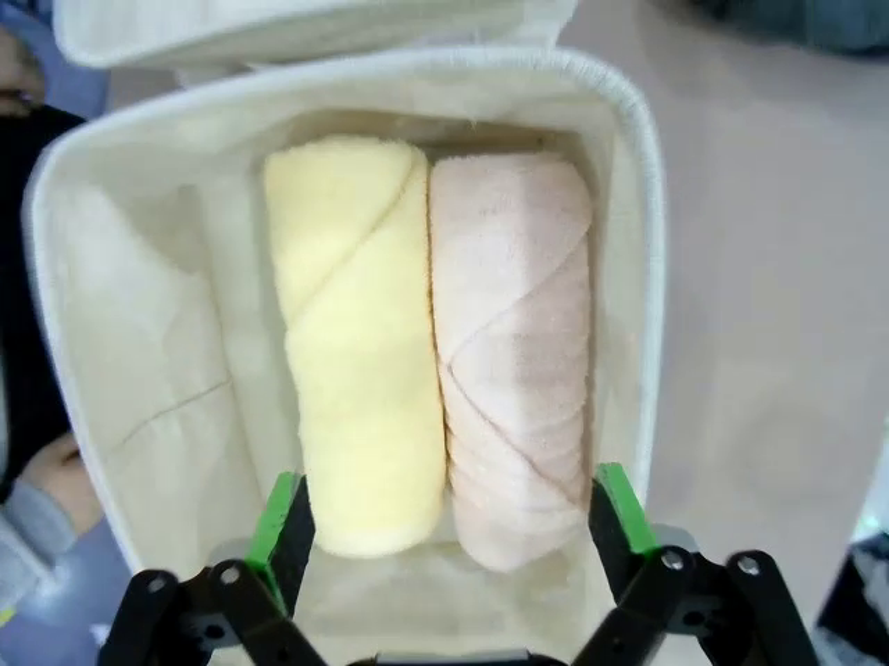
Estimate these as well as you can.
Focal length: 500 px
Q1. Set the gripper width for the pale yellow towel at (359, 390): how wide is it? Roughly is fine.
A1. 0.07 meters.

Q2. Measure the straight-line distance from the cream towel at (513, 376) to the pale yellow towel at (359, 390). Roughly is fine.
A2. 0.07 meters.

